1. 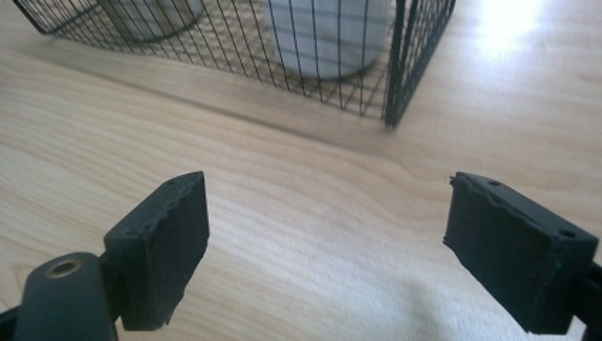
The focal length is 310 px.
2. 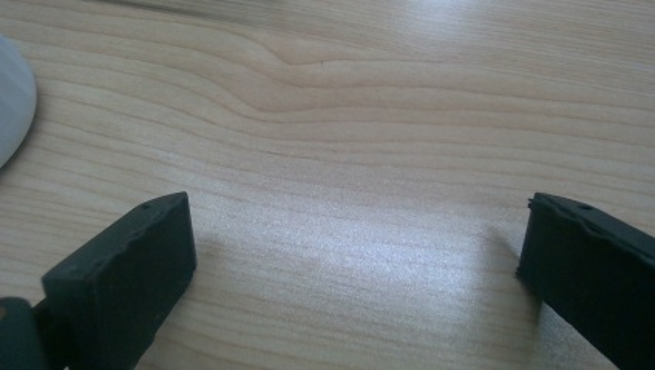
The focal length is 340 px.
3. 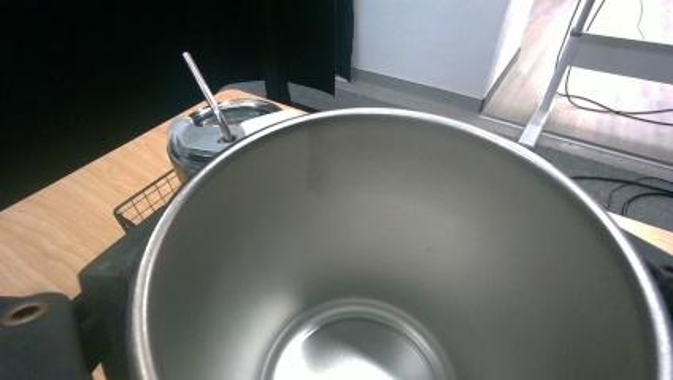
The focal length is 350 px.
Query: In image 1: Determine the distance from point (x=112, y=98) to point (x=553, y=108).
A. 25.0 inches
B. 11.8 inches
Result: B
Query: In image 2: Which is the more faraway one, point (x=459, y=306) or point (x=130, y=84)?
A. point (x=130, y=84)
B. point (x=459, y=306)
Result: A
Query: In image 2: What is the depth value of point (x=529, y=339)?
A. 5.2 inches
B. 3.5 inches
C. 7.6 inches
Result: B
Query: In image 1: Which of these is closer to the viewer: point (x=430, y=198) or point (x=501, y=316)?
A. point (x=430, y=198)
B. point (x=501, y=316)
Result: B
